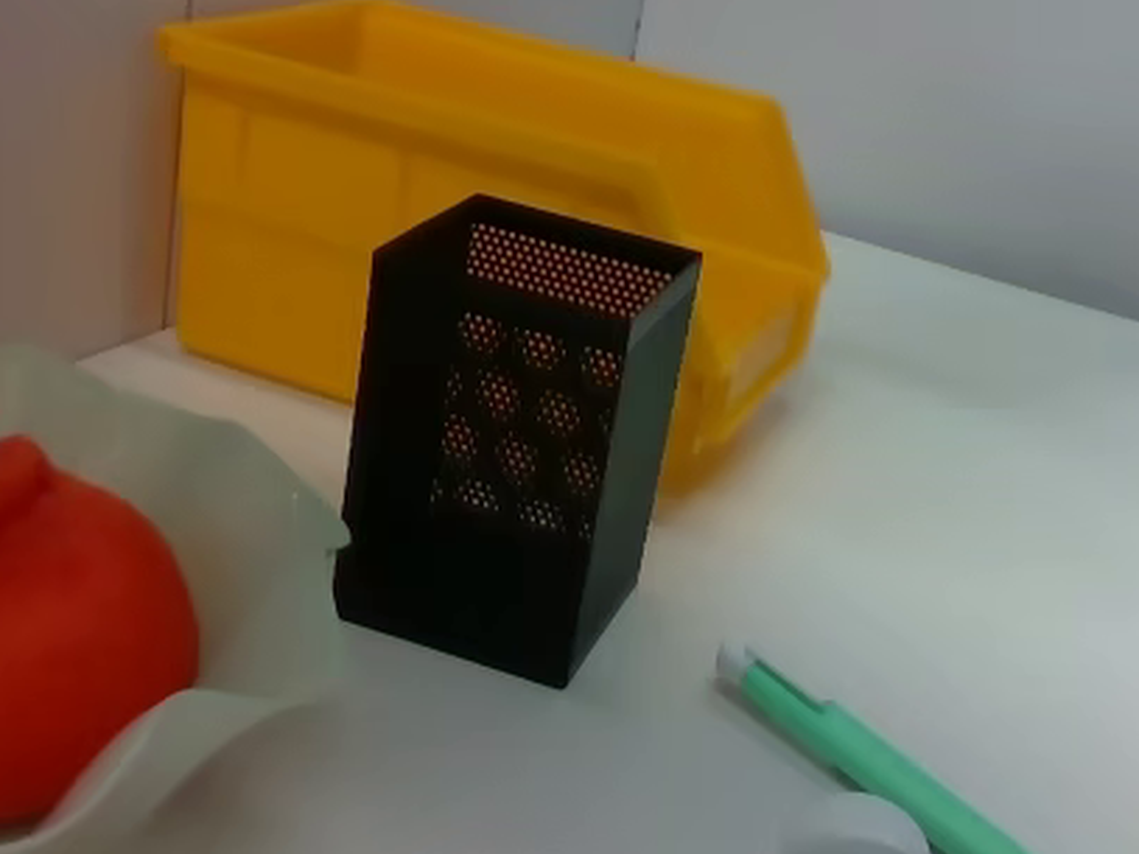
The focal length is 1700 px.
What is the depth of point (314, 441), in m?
0.589
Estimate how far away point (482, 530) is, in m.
0.458
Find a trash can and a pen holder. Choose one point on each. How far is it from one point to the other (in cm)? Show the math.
Trash can: at (465, 169), depth: about 55.9 cm
Pen holder: at (513, 443), depth: about 44.7 cm
Difference in the image plane: about 8.9 cm
Depth difference = 55.9 - 44.7 = 11.2 cm
Distance = sqrt(difference in the image plane^2 + depth difference^2) = sqrt(8.9^2 + 11.2^2) = 14.3 cm
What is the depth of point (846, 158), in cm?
96.9
